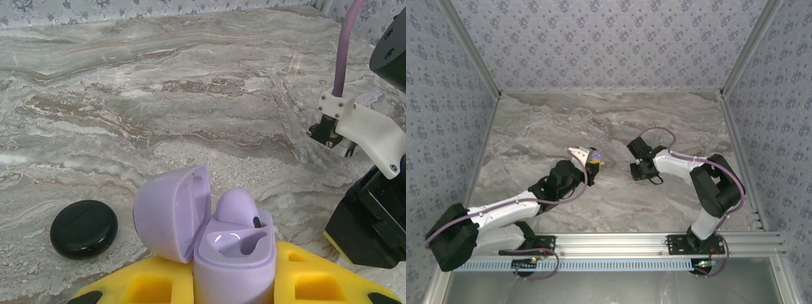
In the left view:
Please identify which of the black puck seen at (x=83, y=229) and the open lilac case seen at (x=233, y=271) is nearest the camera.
open lilac case
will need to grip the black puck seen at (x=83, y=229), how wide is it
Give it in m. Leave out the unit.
0.050
